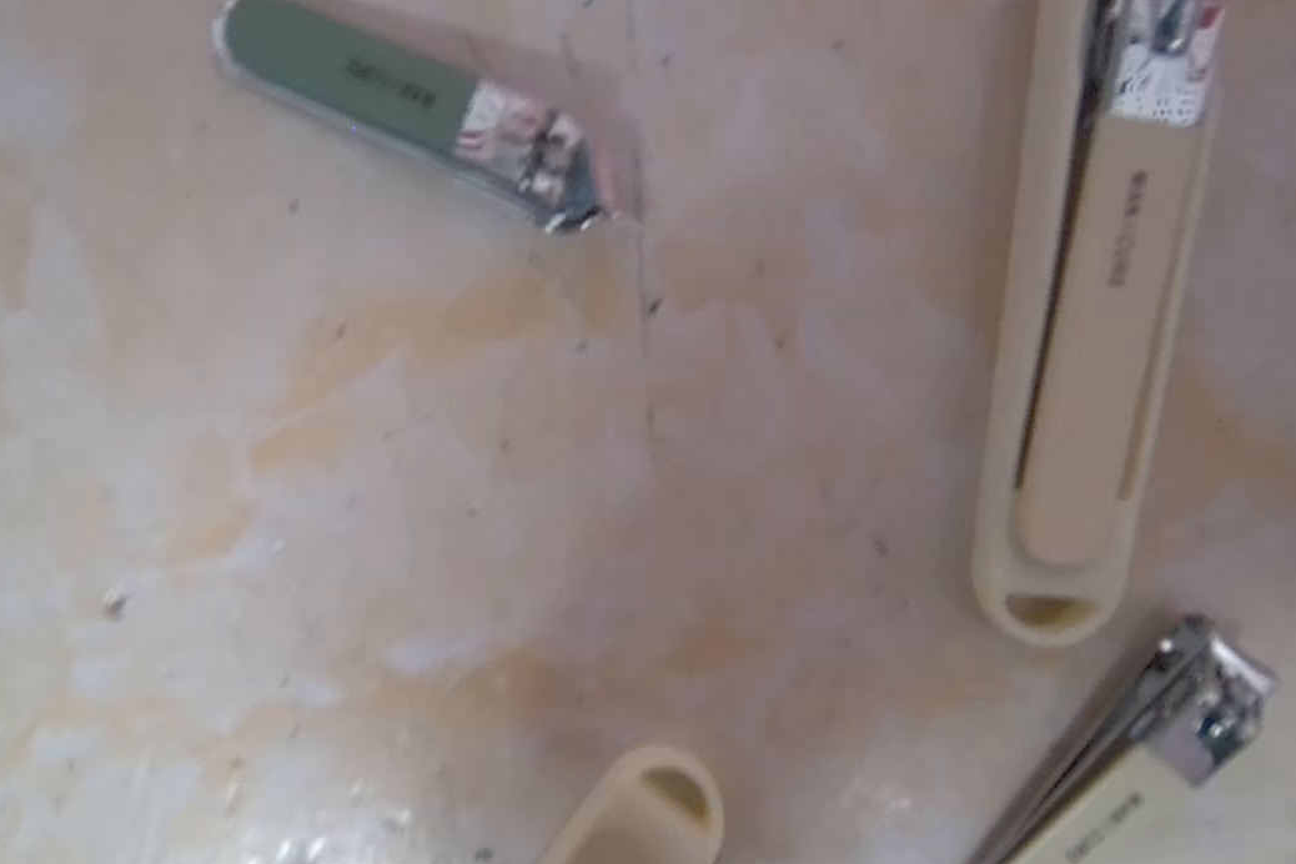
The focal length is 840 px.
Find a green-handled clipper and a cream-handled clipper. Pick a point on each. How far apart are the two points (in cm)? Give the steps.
Green-handled clipper: pixel (486, 130), depth ≈ 11.7 cm
Cream-handled clipper: pixel (1119, 120), depth ≈ 11.0 cm
Gap in the image plane ≈ 8.4 cm
Depth gap = 11.7 - 11.0 = 0.7 cm
Distance = √(gap in the image plane² + depth gap²) = √(8.4² + 0.7²) = 8.4 cm
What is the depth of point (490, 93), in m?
0.117
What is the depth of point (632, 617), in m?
0.126
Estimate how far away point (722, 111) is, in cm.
12.2
